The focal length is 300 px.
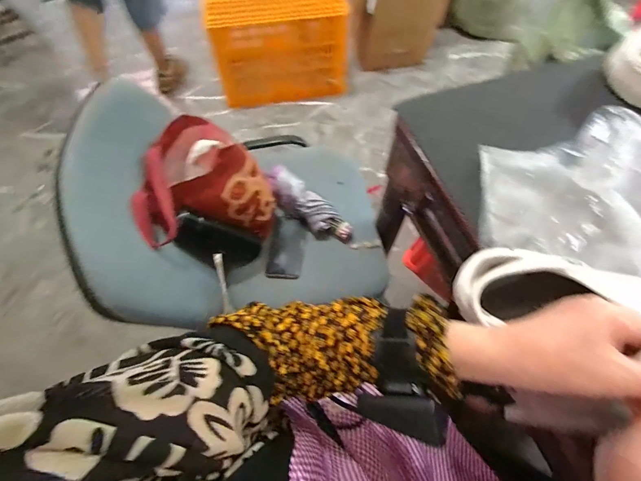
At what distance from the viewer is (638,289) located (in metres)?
0.259

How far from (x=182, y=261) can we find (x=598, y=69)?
856mm

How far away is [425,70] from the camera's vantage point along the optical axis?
1759 mm

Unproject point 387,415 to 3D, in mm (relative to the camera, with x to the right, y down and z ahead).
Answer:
(55, 143, 249)

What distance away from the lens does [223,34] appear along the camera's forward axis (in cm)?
145.8

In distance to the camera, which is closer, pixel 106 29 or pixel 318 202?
pixel 318 202

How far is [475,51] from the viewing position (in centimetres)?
194.5

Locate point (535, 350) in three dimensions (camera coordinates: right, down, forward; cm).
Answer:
(15.0, 7.7, 21.3)

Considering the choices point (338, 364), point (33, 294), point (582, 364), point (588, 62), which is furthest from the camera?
point (33, 294)

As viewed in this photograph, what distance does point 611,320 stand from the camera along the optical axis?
0.669ft

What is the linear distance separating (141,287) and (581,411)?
2.230 ft

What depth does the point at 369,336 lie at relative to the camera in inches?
10.27

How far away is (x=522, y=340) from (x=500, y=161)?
0.935 ft

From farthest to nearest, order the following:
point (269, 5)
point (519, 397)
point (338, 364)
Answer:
point (269, 5) → point (519, 397) → point (338, 364)

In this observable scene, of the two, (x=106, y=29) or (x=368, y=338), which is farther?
(x=106, y=29)

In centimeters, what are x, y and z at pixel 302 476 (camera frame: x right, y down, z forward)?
(-1.5, 19.0, 24.4)

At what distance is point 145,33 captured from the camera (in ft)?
5.278

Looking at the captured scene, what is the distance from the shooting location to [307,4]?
1532 millimetres

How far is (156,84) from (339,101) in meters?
1.152

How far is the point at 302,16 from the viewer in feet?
5.119

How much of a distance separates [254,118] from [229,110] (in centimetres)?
14.2

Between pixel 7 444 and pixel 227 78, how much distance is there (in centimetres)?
177.9

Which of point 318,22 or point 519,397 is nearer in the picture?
point 519,397
